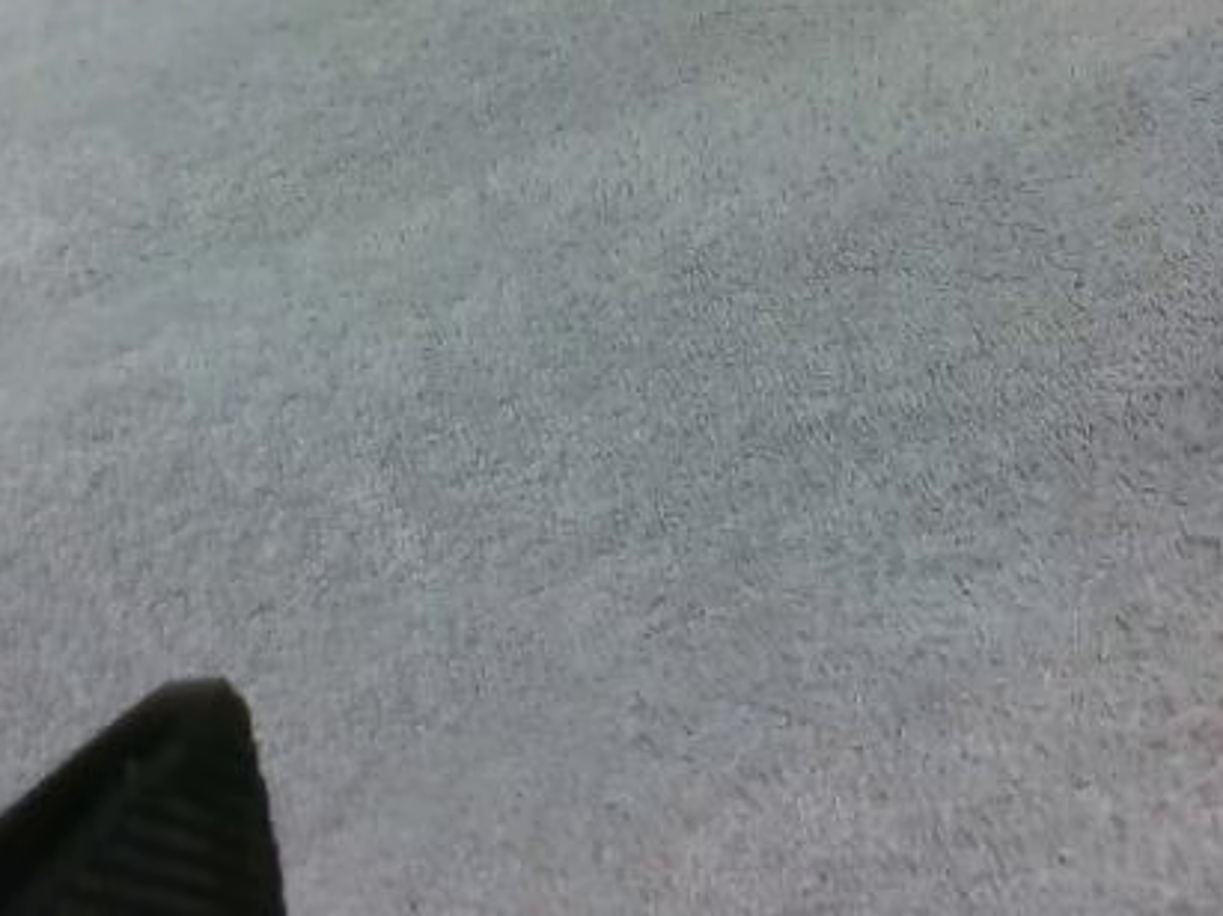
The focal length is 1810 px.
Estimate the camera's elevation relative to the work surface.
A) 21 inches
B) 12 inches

B

